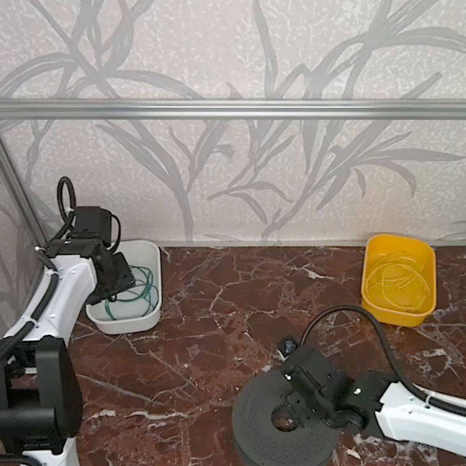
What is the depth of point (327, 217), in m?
1.222
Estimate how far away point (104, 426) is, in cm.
92.4
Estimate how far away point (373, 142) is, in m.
1.063
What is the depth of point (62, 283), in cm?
62.2
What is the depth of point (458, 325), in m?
1.080
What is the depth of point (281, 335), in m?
1.064
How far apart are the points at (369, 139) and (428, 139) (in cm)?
13.3
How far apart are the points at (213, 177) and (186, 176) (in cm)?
6.5
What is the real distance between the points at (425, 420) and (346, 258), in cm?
71.6
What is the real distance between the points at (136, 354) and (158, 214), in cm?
38.4
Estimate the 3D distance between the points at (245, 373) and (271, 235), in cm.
42.6
